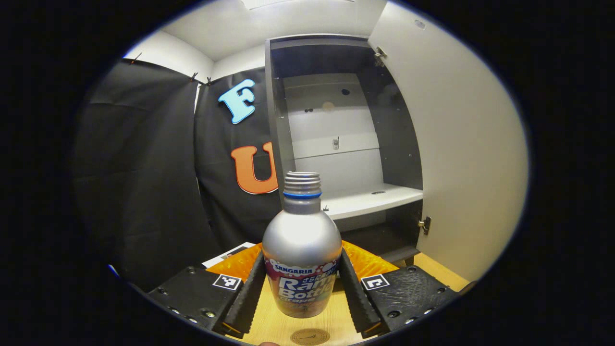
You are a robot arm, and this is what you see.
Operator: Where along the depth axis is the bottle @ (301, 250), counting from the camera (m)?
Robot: I'd estimate 0.088 meters.
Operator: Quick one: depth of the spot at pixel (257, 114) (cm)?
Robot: I'd estimate 79.5 centimeters.
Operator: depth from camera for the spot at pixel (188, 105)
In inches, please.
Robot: About 26.3 inches from the camera.
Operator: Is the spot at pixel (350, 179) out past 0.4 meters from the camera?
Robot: yes
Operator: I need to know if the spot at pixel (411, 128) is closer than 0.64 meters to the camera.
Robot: yes
